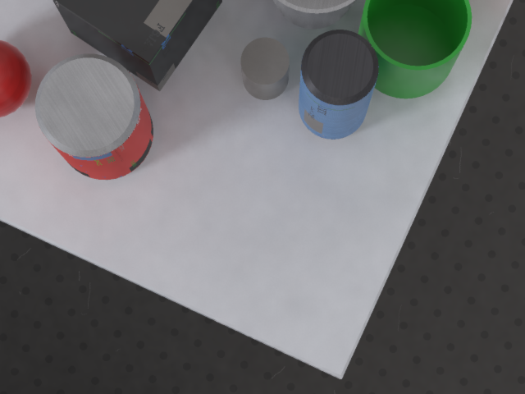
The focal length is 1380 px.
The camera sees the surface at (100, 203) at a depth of 106.5 cm.
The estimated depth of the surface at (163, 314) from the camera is 177.2 cm.
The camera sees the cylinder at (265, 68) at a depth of 102.5 cm.
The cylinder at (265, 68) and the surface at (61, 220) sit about 19.7 cm from each other.
